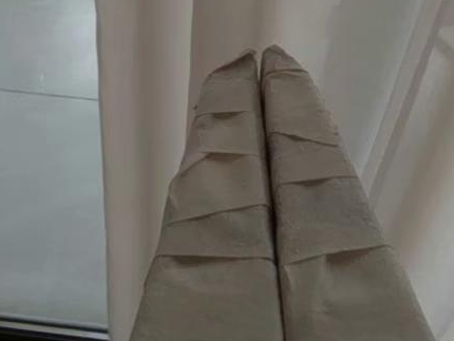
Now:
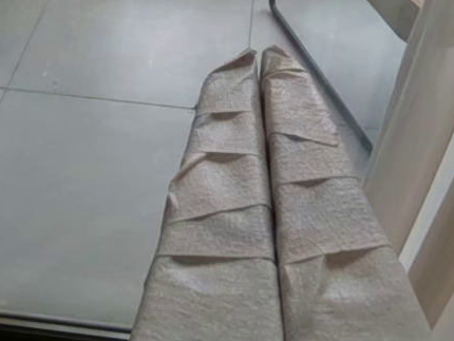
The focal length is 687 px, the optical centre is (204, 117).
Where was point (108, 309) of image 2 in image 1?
[11, 302]
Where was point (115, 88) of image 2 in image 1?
[43, 82]
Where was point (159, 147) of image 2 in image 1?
[81, 141]
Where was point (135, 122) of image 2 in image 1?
[59, 117]
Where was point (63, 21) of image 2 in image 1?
out of view
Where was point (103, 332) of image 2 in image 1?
out of view
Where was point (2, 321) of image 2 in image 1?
out of view
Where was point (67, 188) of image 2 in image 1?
out of view
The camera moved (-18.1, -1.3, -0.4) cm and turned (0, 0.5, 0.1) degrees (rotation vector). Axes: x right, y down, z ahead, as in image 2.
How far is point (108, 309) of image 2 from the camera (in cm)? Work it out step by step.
Match in image 1: (11, 302)
Lens distortion: small
Without the rotation = (11, 302) rotated by (0, -0.5, -0.1) degrees = (5, 303)
Shift in x = 5 - 108 = -103 px
Pixels from centre = 5 - 204 = -199 px
Depth = (focal length * move right - pixels from centre * move ahead) / shift = (687 * (-18.1) - (-199) * (-0.4)) / (-103) = (-12434.7 - 79.6) / (-103) = -12514.3 / (-103) = 121.5 cm
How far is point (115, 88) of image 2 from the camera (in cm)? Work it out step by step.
Match in image 1: (43, 82)
Lens distortion: small
Without the rotation = (43, 82) rotated by (0, -0.5, -0.1) degrees = (37, 82)
Shift in x = 37 - 115 = -78 px
Pixels from centre = 37 - 204 = -167 px
Depth = (focal length * move right - pixels from centre * move ahead) / shift = (687 * (-18.1) - (-167) * (-0.4)) / (-78) = (-12434.7 - 66.8) / (-78) = -12501.5 / (-78) = 160.3 cm
